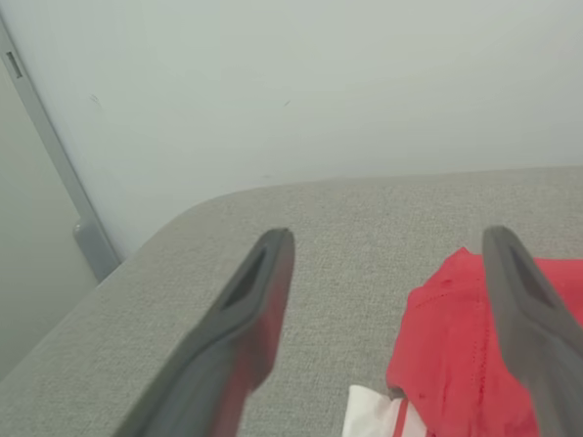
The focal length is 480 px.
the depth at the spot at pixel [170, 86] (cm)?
74.0
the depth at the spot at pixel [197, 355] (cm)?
7.9
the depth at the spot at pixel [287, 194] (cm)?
53.1
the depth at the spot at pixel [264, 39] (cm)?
65.0
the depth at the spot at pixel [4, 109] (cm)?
77.8
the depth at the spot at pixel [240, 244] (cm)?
44.6
